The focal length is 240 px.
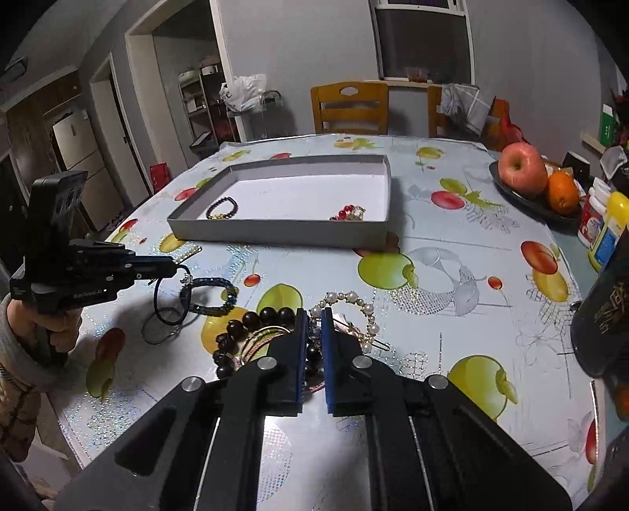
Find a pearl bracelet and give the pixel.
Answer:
(350, 301)

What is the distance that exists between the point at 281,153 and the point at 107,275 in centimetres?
49.5

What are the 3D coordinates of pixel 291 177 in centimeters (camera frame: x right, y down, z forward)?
(-3.5, -14.0, 40.8)

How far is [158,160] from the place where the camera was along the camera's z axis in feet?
6.400

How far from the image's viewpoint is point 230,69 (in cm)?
115.3

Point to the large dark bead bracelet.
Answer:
(244, 334)

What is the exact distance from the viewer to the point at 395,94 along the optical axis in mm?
1016

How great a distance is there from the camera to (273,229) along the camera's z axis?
255mm

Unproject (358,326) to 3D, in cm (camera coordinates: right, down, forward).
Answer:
(3.6, 5.3, 18.0)

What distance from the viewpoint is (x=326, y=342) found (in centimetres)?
9.3

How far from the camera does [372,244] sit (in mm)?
237

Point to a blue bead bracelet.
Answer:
(212, 295)

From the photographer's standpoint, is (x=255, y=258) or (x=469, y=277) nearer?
(x=469, y=277)

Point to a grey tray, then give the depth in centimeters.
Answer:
(275,230), 25.6 centimeters

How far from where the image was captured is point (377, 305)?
19.3cm

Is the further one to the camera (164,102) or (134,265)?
(164,102)

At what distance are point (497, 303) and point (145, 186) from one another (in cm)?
386.4

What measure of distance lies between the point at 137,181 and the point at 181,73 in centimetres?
169.6

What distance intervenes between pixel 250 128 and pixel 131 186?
2.422m

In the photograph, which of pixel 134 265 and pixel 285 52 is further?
pixel 285 52

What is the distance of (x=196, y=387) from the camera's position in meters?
0.063
